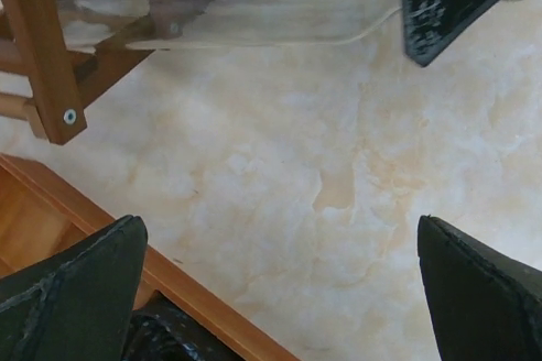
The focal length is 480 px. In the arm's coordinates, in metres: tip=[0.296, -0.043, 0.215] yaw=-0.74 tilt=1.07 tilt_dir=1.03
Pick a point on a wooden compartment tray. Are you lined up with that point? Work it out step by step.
Wooden compartment tray: at (29, 216)
Where the gripper would land if lowered straight down: (372, 241)
Gap right in the picture ≈ -0.289 m
Gap up in the picture ≈ 0.020 m
Picture right, in the arm's axes = (cos(yaw), sin(yaw)) = (cos(-0.74), sin(-0.74)) = (0.738, -0.674)
Picture up, in the arm's axes = (-sin(yaw), cos(yaw)) = (0.674, 0.738)
Move = gap right * picture right + gap up * picture up = -0.289 * (0.738, -0.674) + 0.020 * (0.674, 0.738) = (-0.200, 0.210) m
Target = tip + move = (0.296, -0.043) + (-0.200, 0.210) = (0.096, 0.167) m
Length of the move = sqrt((-0.200)^2 + 0.210^2) = 0.290 m
Lined up (within 0.02 m)? 0.290 >= 0.02, so no
